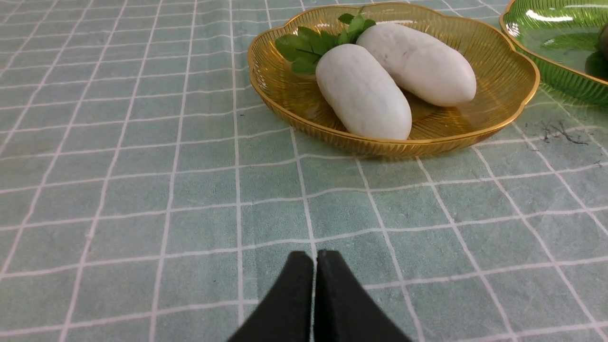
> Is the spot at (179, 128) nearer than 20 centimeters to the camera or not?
no
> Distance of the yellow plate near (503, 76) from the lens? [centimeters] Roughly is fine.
Maybe 40 centimeters.
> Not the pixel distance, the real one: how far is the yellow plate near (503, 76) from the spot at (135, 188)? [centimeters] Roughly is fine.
Close to 33 centimeters.
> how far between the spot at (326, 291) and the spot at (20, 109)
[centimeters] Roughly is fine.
~42 centimeters
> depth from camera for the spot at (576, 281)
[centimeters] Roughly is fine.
Depth: 25 centimeters.
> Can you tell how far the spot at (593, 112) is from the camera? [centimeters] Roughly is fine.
I'd say 37 centimeters.
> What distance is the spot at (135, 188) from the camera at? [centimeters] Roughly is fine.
Maybe 32 centimeters.
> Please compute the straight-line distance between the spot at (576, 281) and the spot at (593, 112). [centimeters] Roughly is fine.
Close to 19 centimeters.
